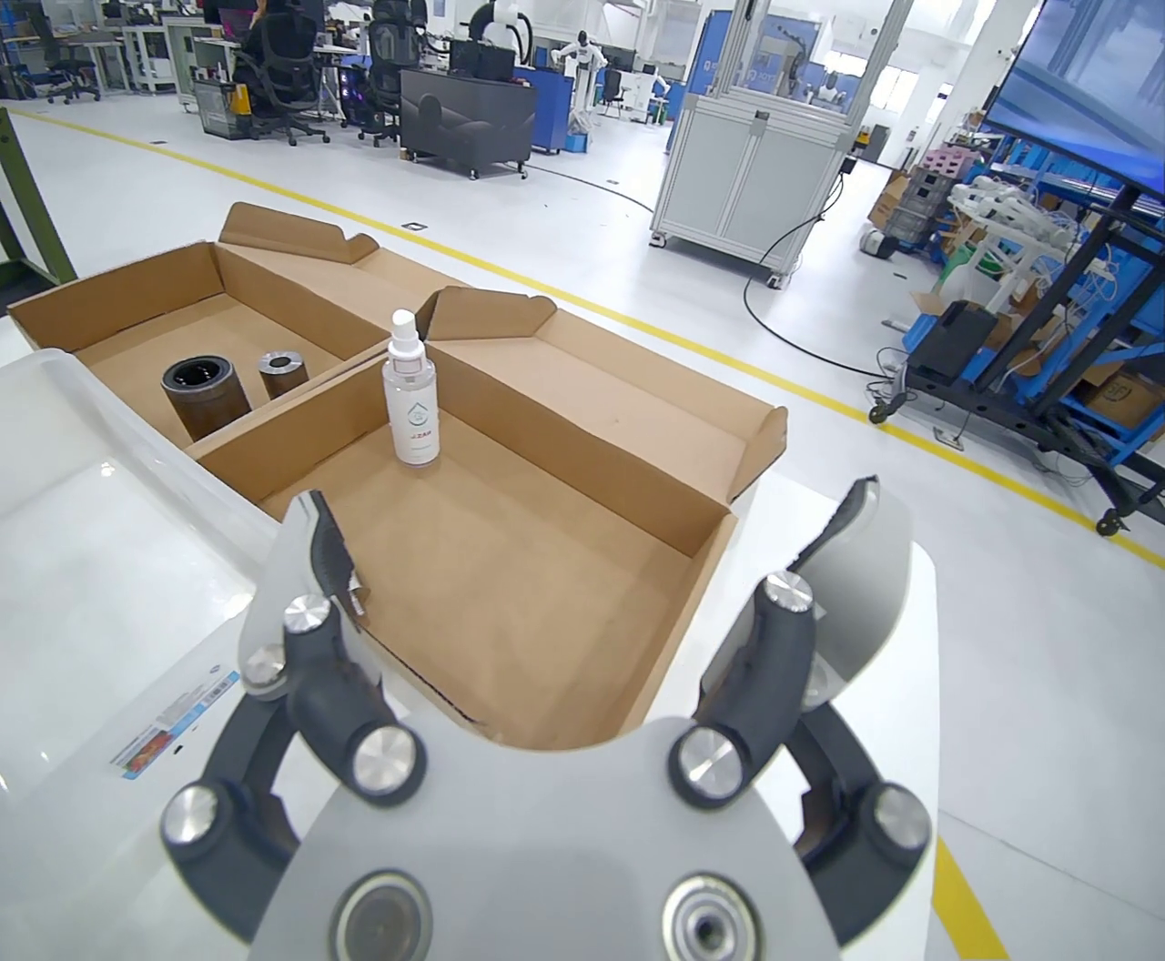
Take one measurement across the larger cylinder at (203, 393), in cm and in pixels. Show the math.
Real span ≈ 5.4 cm
Edges: (174, 408), (238, 376)
Span in the image = √((238 - 174)² + (408 - 376)²) = 72 px
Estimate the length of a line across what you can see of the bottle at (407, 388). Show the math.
Real span ≈ 4.1 cm
Edges: (384, 392), (436, 384)
Span in the image = √((436 - 384)² + (392 - 384)²) = 53 px
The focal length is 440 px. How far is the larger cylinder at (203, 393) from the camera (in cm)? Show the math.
Depth = focal length · real span / span in the image = 440 · 5.4 / 72 = 33.0 cm
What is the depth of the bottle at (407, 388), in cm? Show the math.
Depth = focal length · real span / span in the image = 440 · 4.1 / 53 = 34.0 cm
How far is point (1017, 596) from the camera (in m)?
1.185
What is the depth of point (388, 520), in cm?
35.6
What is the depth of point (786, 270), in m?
2.522
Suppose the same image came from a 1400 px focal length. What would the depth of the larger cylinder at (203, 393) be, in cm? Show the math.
Depth = focal length · real span / span in the image = 1400 · 5.4 / 72 = 105.0 cm
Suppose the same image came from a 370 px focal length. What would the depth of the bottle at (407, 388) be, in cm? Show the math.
Depth = focal length · real span / span in the image = 370 · 4.1 / 53 = 28.6 cm
